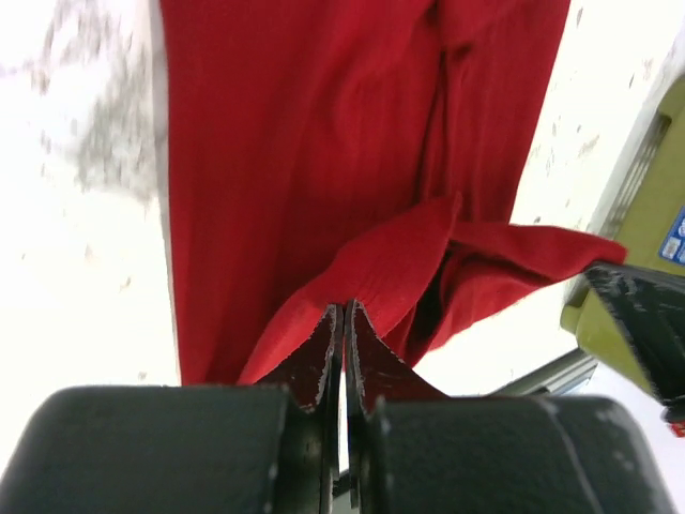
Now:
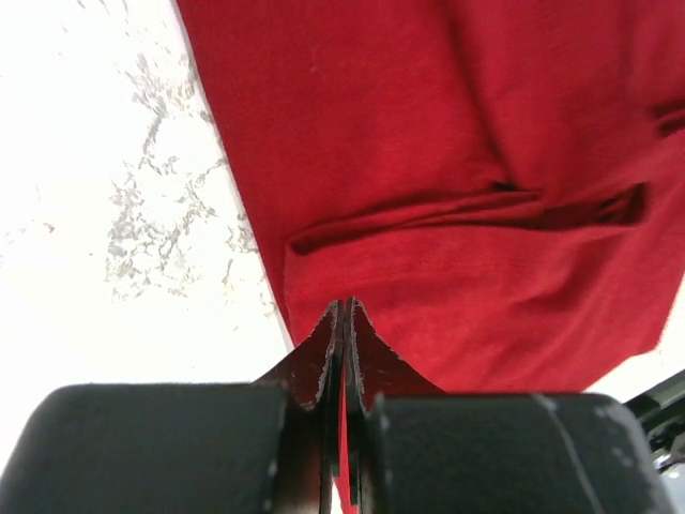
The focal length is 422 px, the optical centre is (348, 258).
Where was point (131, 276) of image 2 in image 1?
[104, 164]
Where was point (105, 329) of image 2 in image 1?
[55, 211]
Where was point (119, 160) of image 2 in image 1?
[138, 46]
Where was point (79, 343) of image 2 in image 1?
[21, 219]
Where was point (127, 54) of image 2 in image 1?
out of view
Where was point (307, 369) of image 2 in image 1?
on the gripper
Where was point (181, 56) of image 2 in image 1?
out of view
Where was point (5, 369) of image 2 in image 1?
out of view
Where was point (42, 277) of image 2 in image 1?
[11, 132]
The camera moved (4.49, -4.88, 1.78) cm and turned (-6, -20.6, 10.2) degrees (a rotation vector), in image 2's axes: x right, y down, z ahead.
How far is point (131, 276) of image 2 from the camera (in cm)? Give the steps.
Same point in image 1: (104, 164)
Lens distortion: small
Without the rotation = (104, 164) rotated by (6, 20.6, -10.2) degrees = (260, 159)
Shift in x = 260 − 131 = 129 px
Pixels from centre = 260 − 348 = -88 px
Depth = (focal length × move right − pixels from centre × move ahead) ÷ shift = (422 × 4.49 − (-88) × 1.78) ÷ 129 = (1894.78 − (-156.64)) ÷ 129 = 2051.42 ÷ 129 = 15.9 cm
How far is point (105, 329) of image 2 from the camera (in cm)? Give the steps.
Same point in image 1: (55, 211)
Lens distortion: small
Without the rotation = (55, 211) rotated by (6, 20.6, -10.2) degrees = (233, 209)
Shift in x = 233 − 105 = 128 px
Pixels from centre = 233 − 348 = -115 px
Depth = (focal length × move right − pixels from centre × move ahead) ÷ shift = (422 × 4.49 − (-115) × 1.78) ÷ 128 = (1894.78 − (-204.7)) ÷ 128 = 2099.48 ÷ 128 = 16.4 cm
